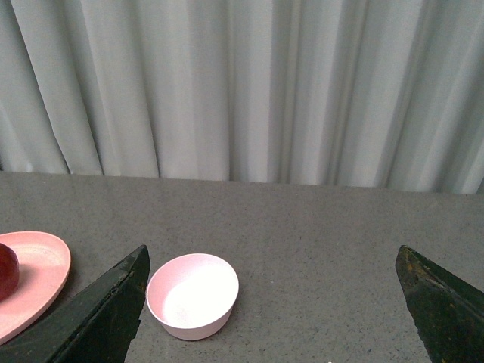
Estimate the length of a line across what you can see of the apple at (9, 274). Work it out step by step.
Actual size ≈ 6.8 cm
Endpoints: (9, 248), (9, 296)
Size in pixels = 296 - 248 = 48 px
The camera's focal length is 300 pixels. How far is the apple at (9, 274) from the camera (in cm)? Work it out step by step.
Depth = focal length · actual size / size in pixels = 300 · 6.8 / 48 = 42.5 cm
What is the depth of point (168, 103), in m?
0.656
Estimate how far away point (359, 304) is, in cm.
42.8
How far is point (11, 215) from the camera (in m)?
0.617
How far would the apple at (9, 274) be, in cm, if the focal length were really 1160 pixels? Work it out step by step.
Depth = focal length · actual size / size in pixels = 1160 · 6.8 / 48 = 164.3 cm
